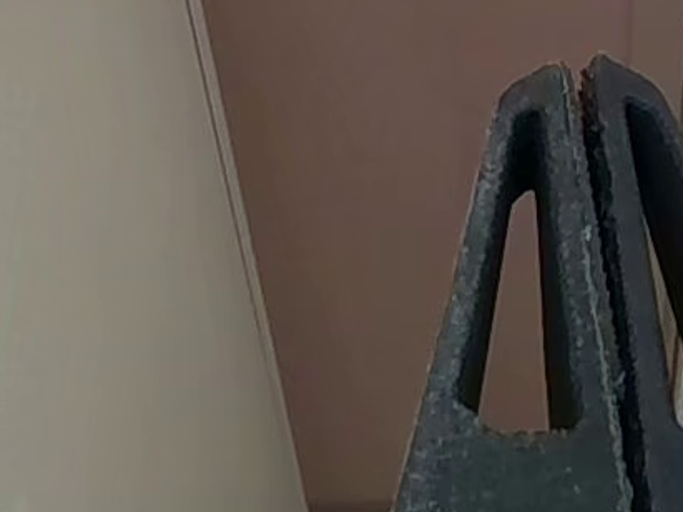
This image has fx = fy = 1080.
| camera-to-point at (313, 429) distance | 92.6 cm. |
| the point at (293, 32) distance to camera | 67.7 cm. |
| farther item, the point at (35, 334) vs the point at (165, 97) | The point at (165, 97). |
| est. distance the point at (293, 32) to the point at (35, 334) | 35.6 cm. |
| the point at (100, 394)/the point at (35, 250) closer to camera | The point at (35, 250). |
| sensor-to-point at (78, 403) distance | 41.0 cm. |
